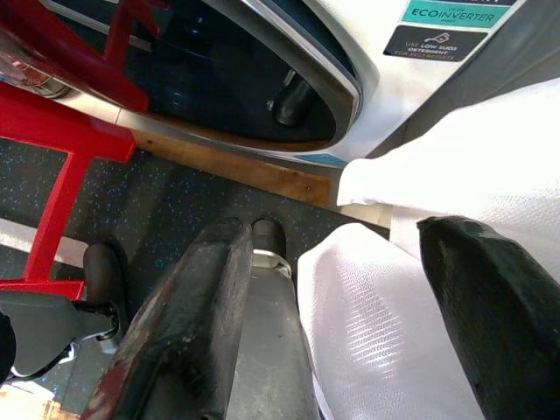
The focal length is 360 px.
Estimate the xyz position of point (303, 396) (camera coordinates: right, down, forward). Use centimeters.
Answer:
(0.8, 7.0, 13.0)

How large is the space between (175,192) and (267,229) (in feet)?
0.610

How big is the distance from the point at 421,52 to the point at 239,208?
47.3cm

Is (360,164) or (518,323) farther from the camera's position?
(360,164)

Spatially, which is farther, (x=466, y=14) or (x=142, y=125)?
(x=142, y=125)

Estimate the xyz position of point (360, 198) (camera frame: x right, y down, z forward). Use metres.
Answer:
(0.058, -0.006, 0.260)

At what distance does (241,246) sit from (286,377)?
0.255ft

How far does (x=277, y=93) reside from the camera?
1.733 ft

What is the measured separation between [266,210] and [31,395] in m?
0.556

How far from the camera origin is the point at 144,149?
27.41 inches

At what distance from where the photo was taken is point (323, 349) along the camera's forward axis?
6.36 inches

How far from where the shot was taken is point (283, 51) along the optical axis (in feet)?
0.642

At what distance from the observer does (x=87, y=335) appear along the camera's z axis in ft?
1.620

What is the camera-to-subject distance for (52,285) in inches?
22.51

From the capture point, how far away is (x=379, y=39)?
0.686ft

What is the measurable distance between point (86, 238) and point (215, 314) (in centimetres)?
69.0

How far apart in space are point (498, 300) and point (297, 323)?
13.2 centimetres

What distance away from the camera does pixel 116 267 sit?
633 millimetres

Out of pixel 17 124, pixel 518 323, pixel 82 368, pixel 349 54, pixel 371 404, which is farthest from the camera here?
pixel 82 368

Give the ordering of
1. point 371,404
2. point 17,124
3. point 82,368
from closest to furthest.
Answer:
point 371,404
point 17,124
point 82,368

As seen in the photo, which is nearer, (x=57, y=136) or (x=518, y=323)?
(x=518, y=323)

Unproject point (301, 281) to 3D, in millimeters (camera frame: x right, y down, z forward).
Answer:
(10, 39, 186)

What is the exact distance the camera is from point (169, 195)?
0.651 metres
